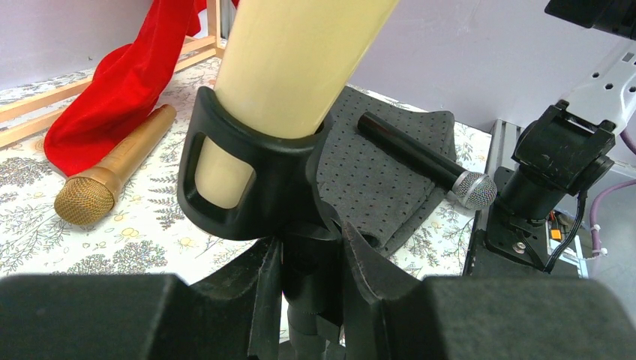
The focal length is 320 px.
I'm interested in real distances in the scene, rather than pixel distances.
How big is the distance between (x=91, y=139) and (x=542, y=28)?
2.478 ft

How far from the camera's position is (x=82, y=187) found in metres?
0.307

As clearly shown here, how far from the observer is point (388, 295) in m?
0.066

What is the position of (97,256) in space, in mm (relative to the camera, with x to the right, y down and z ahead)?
(-212, 69, 305)

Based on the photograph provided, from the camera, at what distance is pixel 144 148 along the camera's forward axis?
401mm

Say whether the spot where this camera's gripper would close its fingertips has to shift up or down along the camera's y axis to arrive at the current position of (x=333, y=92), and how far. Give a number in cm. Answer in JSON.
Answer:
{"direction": "up", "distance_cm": 4.3}

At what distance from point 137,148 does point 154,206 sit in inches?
3.28

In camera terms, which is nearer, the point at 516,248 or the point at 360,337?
the point at 360,337

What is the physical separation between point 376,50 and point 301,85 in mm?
717

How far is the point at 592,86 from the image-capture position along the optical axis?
332mm

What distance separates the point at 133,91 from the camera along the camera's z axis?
40.5cm

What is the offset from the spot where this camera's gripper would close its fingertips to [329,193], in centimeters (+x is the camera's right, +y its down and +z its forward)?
(1.5, -0.7, 25.3)

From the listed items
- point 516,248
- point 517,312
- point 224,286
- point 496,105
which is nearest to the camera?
point 517,312

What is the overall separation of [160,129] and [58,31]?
0.313 meters

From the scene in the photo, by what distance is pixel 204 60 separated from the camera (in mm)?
696

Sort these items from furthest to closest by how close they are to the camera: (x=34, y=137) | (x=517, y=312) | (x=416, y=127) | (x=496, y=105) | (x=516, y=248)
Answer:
1. (x=496, y=105)
2. (x=416, y=127)
3. (x=34, y=137)
4. (x=516, y=248)
5. (x=517, y=312)

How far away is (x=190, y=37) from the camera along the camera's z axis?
0.726m

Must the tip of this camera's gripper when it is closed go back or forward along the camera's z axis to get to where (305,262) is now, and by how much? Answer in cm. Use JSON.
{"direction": "back", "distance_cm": 3.6}

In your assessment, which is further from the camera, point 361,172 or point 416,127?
point 416,127

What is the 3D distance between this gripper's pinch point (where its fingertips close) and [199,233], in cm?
23.4

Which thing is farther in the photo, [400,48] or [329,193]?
[400,48]

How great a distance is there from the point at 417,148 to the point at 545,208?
7.08 inches

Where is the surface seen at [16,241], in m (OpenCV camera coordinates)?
(-0.288, 0.055, 0.303)

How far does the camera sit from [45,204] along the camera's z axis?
341 mm

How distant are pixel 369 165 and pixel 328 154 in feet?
0.204

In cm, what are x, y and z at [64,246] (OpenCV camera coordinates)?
(-24.5, 6.0, 30.6)

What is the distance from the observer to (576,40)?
22.40 inches
